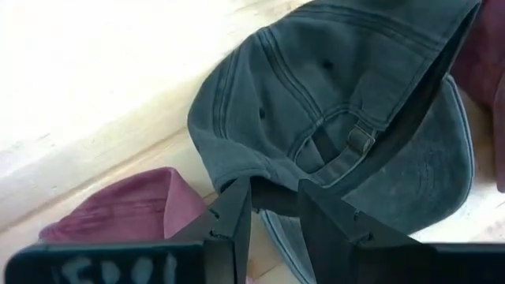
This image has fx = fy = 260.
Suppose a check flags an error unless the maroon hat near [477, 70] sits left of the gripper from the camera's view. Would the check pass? no
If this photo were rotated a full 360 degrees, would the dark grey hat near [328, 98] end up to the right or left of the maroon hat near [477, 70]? left
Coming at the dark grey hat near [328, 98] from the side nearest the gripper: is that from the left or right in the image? left
